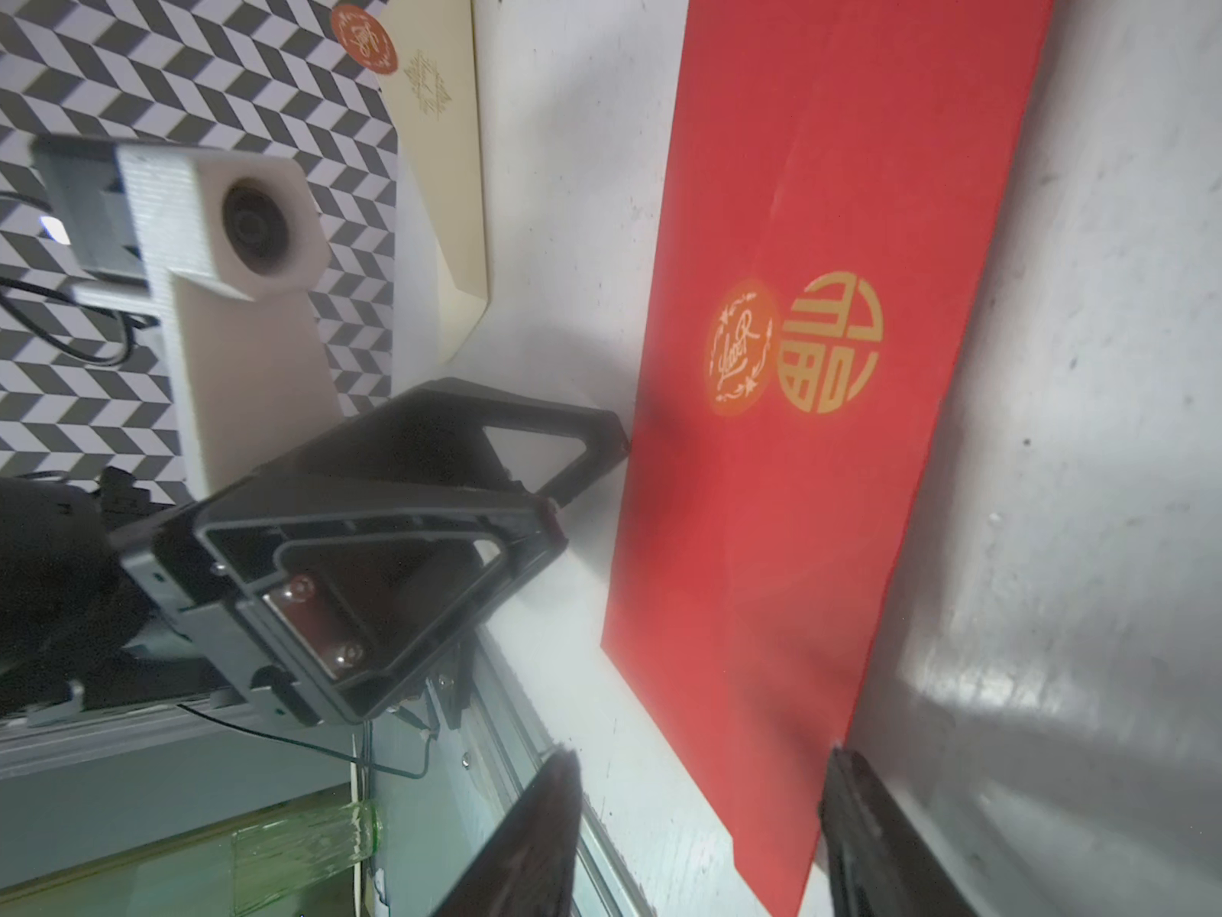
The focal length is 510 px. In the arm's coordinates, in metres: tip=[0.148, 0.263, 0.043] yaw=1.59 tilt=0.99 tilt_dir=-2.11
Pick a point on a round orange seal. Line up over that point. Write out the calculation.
Round orange seal: at (741, 335)
Spot straight below the gripper: (788, 721)
Error right in the image: about -0.014 m
Error up in the image: about 0.083 m
Image right, in the arm's axes = (cos(yaw), sin(yaw)) = (cos(1.59), sin(1.59)) = (-0.019, 1.000)
Image up, in the arm's axes = (-sin(yaw), cos(yaw)) = (-1.000, -0.019)
Move = error right * image right + error up * image up = -0.014 * (-0.019, 1.000) + 0.083 * (-1.000, -0.019) = (-0.083, -0.016) m
Goal = tip + move = (0.148, 0.263) + (-0.083, -0.016) = (0.065, 0.247) m
Length of the move = sqrt((-0.083)^2 + (-0.016)^2) = 0.085 m
Lined up before the move (within 0.02 m)? 0.085 >= 0.02, so no
